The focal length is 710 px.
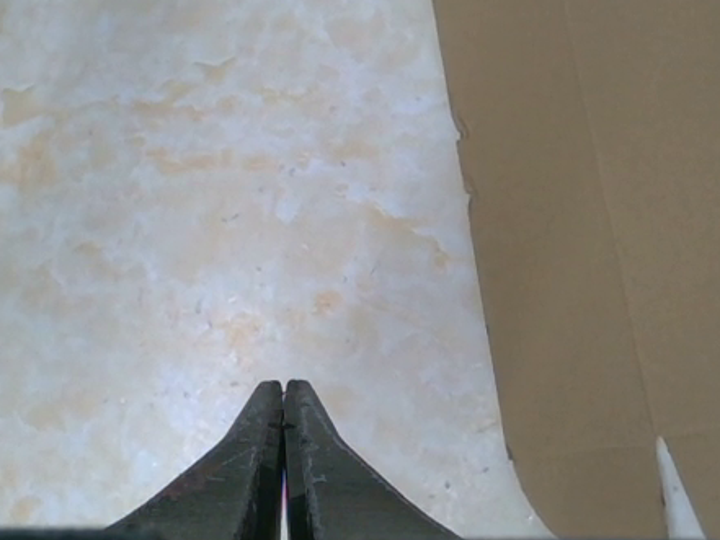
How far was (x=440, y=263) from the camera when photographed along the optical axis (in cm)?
33.8

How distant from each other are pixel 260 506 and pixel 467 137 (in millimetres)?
288

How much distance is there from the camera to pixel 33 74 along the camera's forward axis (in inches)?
17.84

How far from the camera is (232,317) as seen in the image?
1.204 feet

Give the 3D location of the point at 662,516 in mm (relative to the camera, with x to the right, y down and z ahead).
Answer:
(119, 98, 285)

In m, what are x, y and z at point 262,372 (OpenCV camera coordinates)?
(-0.050, 0.052, 0.355)

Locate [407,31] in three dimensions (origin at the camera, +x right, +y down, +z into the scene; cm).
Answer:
(2.3, -12.3, 37.1)

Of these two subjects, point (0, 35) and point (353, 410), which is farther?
point (0, 35)

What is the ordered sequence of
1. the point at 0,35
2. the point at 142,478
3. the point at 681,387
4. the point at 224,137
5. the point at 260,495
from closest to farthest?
the point at 260,495
the point at 681,387
the point at 142,478
the point at 224,137
the point at 0,35

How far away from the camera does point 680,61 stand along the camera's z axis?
0.324 metres

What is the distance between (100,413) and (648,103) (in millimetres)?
317

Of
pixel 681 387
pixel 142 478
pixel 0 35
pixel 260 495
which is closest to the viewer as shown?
pixel 260 495

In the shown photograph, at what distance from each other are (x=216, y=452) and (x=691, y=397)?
247mm

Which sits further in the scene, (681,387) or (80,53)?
(80,53)

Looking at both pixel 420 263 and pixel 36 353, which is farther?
pixel 36 353

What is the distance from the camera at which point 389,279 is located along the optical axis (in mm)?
345

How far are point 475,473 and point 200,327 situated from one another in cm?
16.0

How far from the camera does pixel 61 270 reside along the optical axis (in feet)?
1.349

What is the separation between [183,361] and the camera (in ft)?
1.216

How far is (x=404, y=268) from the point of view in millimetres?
343

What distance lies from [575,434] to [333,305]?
12.5 cm

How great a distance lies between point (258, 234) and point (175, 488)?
0.956 feet

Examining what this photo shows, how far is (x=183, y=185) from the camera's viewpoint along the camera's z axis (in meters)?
0.396
